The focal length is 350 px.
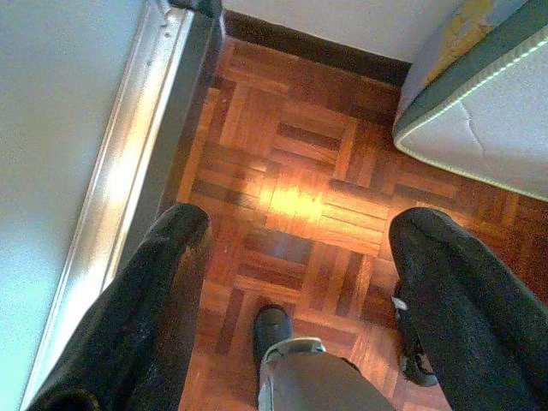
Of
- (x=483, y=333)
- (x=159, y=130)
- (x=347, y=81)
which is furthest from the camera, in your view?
(x=347, y=81)

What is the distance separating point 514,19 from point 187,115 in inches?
18.27

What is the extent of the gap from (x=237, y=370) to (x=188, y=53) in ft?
1.86

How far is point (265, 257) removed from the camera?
0.66 metres

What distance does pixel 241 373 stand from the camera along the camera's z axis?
2.105ft

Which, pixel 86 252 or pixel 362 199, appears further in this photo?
pixel 362 199

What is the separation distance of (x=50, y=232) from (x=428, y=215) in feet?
1.68

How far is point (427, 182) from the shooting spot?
678mm

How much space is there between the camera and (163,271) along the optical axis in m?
0.07

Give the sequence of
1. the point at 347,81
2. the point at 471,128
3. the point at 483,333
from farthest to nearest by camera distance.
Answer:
the point at 347,81 → the point at 471,128 → the point at 483,333

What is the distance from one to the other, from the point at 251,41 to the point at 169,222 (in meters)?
0.67

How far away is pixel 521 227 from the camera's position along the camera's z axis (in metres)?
0.68

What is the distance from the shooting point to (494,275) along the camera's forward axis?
67mm

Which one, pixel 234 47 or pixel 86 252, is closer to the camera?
pixel 86 252

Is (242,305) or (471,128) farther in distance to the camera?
(242,305)

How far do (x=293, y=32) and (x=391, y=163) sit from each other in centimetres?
30.8

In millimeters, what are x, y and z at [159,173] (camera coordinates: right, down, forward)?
(-194, -52, 577)

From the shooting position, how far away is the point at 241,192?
2.184 ft

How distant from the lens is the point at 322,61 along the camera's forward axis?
674 mm

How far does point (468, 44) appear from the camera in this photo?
375 mm

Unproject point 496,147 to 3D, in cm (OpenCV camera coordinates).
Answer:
(31.1, -8.1, 49.3)

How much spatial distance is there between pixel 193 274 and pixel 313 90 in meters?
0.65

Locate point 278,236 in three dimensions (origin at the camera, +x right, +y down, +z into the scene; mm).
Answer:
(3, 61, 662)
